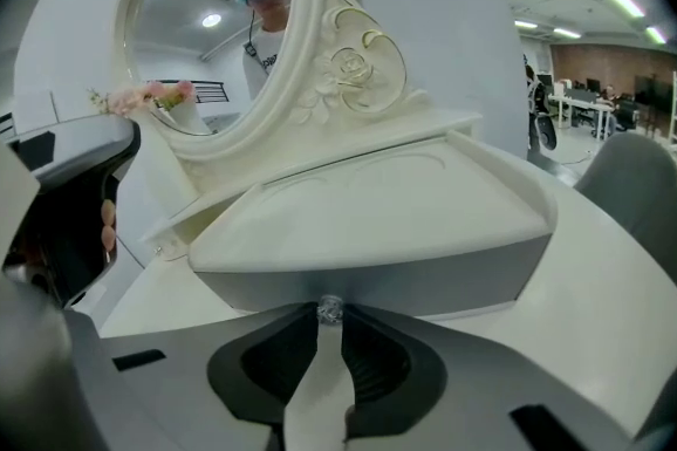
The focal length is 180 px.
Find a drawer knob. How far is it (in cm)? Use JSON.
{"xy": [330, 309], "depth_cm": 8.7}
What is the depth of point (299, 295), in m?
0.10
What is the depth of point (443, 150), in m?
0.14
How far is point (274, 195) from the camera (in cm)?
18.8
